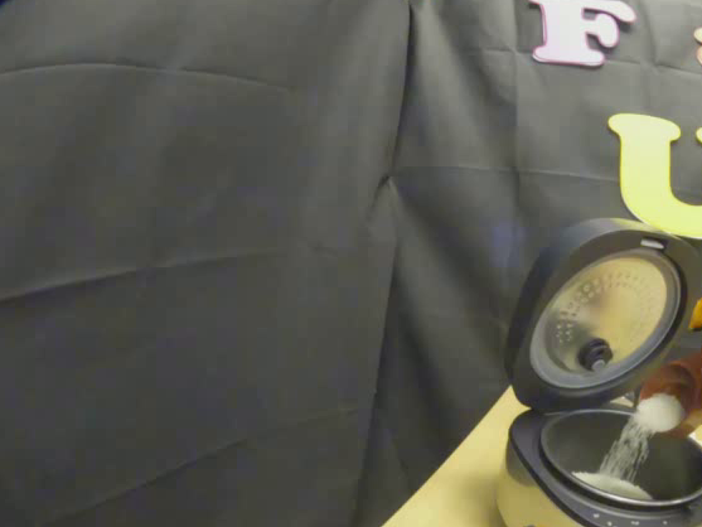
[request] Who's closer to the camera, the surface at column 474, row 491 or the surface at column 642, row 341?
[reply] surface at column 642, row 341
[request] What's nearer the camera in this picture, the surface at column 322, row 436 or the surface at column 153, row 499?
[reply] surface at column 153, row 499
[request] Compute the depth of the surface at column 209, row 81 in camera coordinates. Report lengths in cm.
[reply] 67.1
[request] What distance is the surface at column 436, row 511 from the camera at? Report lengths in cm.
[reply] 44.4
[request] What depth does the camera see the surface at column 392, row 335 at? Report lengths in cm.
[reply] 107.5
